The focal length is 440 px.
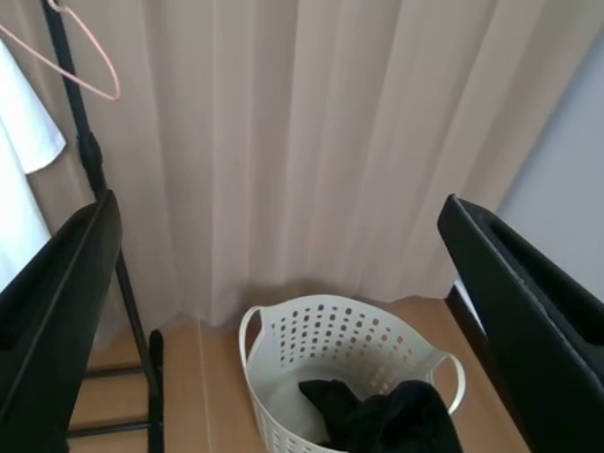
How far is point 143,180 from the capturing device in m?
0.945

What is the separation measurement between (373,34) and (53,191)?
28.49 inches

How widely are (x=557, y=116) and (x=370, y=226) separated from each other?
1.596ft

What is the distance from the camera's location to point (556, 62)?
0.974 meters

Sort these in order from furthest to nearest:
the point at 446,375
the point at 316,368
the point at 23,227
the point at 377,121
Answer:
the point at 316,368, the point at 446,375, the point at 377,121, the point at 23,227

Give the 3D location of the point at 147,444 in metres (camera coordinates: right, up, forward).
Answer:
(-0.392, -0.557, 1.082)

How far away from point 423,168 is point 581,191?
1.073ft

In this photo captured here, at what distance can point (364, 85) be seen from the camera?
0.895 metres

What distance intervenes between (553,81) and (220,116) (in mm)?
708

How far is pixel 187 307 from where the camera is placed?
1.329 meters

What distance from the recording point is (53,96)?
2.501ft

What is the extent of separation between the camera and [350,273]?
137.2 centimetres

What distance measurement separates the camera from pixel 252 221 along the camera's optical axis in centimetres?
111.7

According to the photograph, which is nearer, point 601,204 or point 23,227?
point 23,227

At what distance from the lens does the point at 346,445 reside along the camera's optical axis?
0.844 meters

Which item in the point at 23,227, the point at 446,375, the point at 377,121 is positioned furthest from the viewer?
the point at 446,375

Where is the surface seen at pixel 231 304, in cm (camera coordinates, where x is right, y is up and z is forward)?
(-21.2, -23.7, 132.3)

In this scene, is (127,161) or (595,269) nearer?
(127,161)

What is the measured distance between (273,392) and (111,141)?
788 mm

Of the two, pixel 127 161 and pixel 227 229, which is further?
pixel 227 229

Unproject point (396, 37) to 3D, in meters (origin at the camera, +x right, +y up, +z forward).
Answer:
(0.171, 0.346, 0.833)

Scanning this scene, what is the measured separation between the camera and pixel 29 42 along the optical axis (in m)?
0.702

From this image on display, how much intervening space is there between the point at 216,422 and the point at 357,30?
994mm
